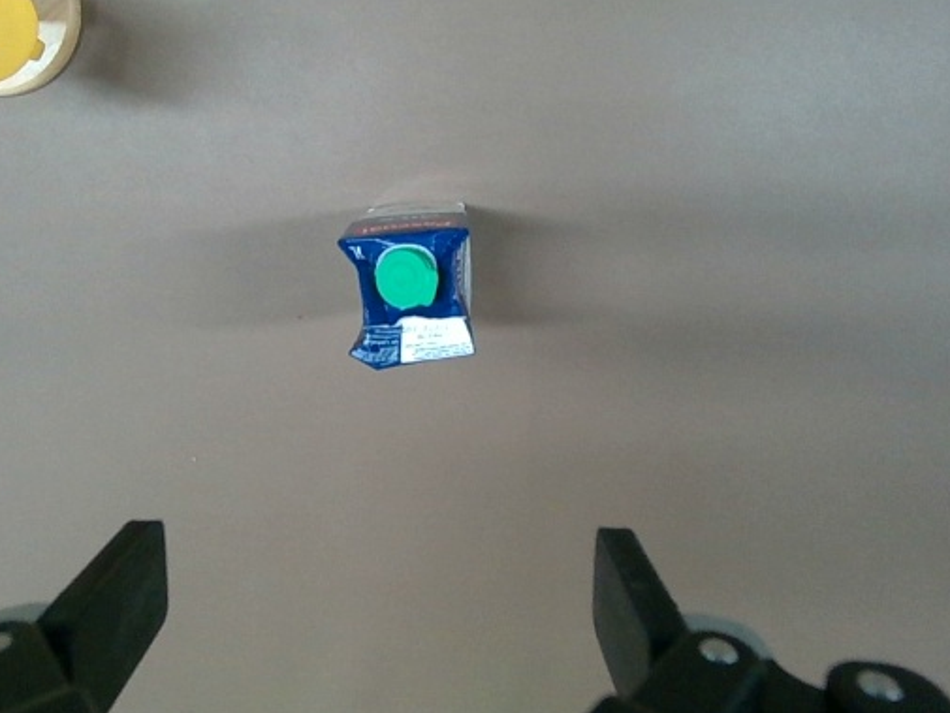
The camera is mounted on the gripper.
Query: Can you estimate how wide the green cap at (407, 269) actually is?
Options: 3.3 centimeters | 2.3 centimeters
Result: 3.3 centimeters
